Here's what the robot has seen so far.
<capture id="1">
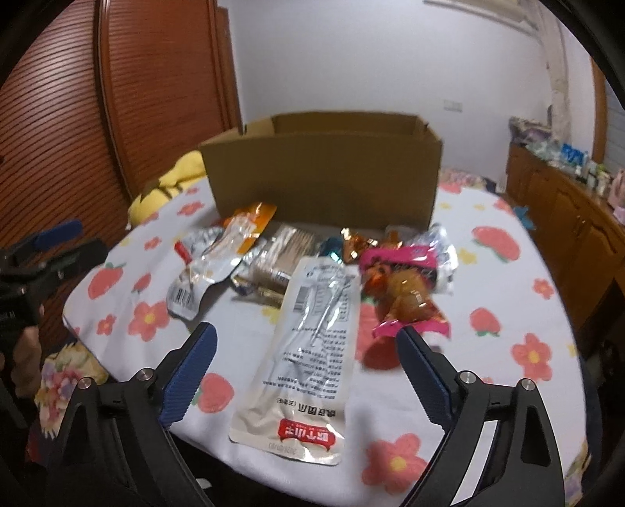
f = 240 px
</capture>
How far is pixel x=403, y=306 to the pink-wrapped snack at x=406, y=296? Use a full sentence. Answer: Taking depth into account, pixel x=403, y=306 and the pink-wrapped snack at x=406, y=296 are 8 millimeters apart.
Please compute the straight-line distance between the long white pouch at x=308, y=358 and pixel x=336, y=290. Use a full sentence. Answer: As the crow flies, the long white pouch at x=308, y=358 to pixel x=336, y=290 is 60 millimeters.
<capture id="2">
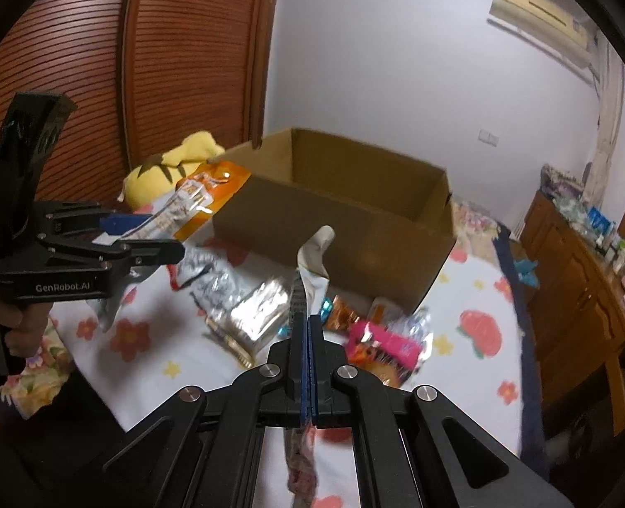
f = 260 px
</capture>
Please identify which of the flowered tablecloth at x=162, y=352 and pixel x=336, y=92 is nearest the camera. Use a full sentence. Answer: Of pixel x=336, y=92 and the flowered tablecloth at x=162, y=352, the one nearer the lens is the flowered tablecloth at x=162, y=352.
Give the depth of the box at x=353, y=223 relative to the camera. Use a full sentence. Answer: The photo places the box at x=353, y=223 at a depth of 250 millimeters.
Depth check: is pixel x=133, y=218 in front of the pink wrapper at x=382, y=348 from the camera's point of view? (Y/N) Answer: Y
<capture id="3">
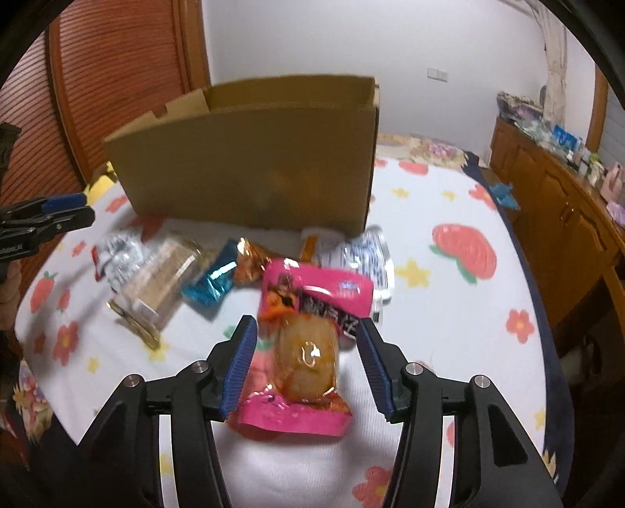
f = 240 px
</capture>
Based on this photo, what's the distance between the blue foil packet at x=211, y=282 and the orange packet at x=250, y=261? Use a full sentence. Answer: A string stretched from the blue foil packet at x=211, y=282 to the orange packet at x=250, y=261 would measure 34 millimeters.
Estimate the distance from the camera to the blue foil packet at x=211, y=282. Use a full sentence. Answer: The depth at the blue foil packet at x=211, y=282 is 171 millimeters.
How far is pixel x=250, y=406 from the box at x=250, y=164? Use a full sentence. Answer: The estimated distance from the box at x=250, y=164 to pixel x=250, y=406 is 166 millimeters.
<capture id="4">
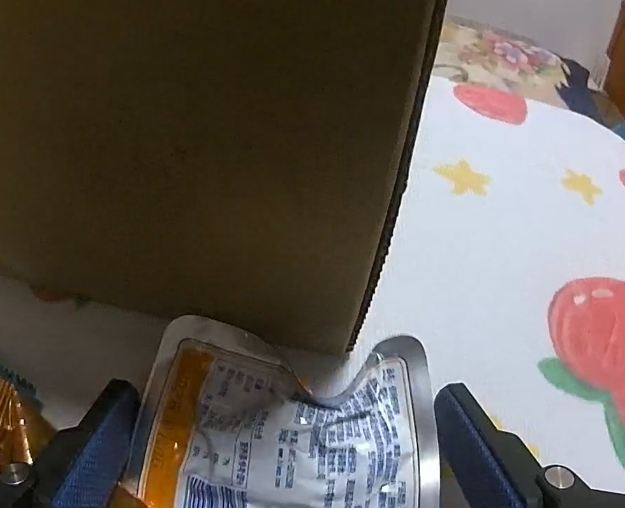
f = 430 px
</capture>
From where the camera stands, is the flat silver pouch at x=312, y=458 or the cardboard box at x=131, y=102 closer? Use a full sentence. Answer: Of the flat silver pouch at x=312, y=458 and the cardboard box at x=131, y=102, nearest the camera position is the cardboard box.
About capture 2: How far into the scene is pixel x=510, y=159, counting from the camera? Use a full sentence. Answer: The estimated depth of pixel x=510, y=159 from the camera is 1458 millimeters.
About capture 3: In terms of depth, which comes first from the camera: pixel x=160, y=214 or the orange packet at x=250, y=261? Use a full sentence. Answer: Pixel x=160, y=214 and the orange packet at x=250, y=261 differ in depth, and the closer of them is the orange packet at x=250, y=261.
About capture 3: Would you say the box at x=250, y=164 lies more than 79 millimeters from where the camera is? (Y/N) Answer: Y
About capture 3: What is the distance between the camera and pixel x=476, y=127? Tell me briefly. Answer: The range from the camera to pixel x=476, y=127 is 1406 millimeters.
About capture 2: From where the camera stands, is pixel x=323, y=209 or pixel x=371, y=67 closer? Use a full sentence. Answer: Weighing pixel x=323, y=209 against pixel x=371, y=67 for camera distance, the nearer is pixel x=323, y=209.
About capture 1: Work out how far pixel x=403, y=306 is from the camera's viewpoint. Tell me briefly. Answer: The z-distance from the camera to pixel x=403, y=306 is 162 millimeters.
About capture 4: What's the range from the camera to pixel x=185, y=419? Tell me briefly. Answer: Pixel x=185, y=419 lies at roughly 101 millimeters from the camera.
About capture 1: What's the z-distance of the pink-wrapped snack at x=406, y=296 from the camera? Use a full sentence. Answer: The distance between the lens and the pink-wrapped snack at x=406, y=296 is 165 millimeters.
